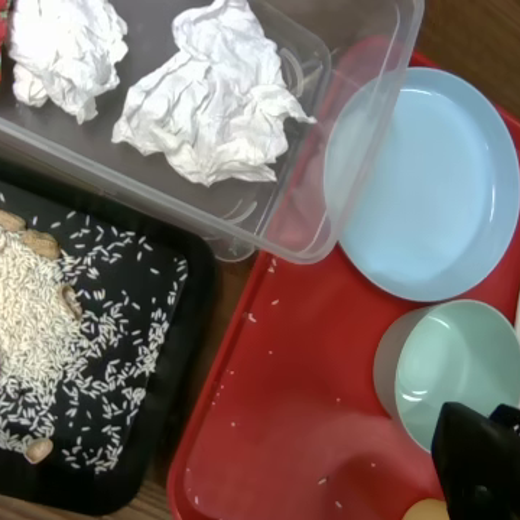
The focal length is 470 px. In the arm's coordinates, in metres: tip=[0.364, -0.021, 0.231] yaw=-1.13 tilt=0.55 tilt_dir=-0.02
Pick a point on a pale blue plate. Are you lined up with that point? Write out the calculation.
Pale blue plate: at (429, 231)
Spot straight below the gripper: (118, 318)
Gap right in the image ≈ 0.256 m
Gap up in the image ≈ 0.067 m
Image right, in the arm's axes = (cos(yaw), sin(yaw)) = (cos(-1.13), sin(-1.13)) = (0.427, -0.904)
Image up, in the arm's axes = (-sin(yaw), cos(yaw)) = (0.904, 0.427)
Move = gap right × image right + gap up × image up = 0.256 × (0.427, -0.904) + 0.067 × (0.904, 0.427) = (0.170, -0.203) m
Goal = tip + move = (0.364, -0.021) + (0.170, -0.203) = (0.534, -0.224) m
Length of the move = √(0.170² + (-0.203)²) = 0.265 m
Lined up (within 0.02 m)? 0.265 ≥ 0.02, so no
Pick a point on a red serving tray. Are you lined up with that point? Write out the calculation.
Red serving tray: at (293, 448)
Spot straight below the gripper: (118, 318)
Gap right in the image ≈ 0.135 m
Gap up in the image ≈ -0.103 m
Image right, in the arm's axes = (cos(yaw), sin(yaw)) = (cos(-1.13), sin(-1.13)) = (0.427, -0.904)
Image up, in the arm's axes = (-sin(yaw), cos(yaw)) = (0.904, 0.427)
Move = gap right × image right + gap up × image up = 0.135 × (0.427, -0.904) + (-0.103) × (0.904, 0.427) = (-0.035, -0.166) m
Goal = tip + move = (0.364, -0.021) + (-0.035, -0.166) = (0.329, -0.187) m
Length of the move = √((-0.035)² + (-0.166)²) = 0.170 m
Lined up (within 0.02 m)? 0.170 ≥ 0.02, so no
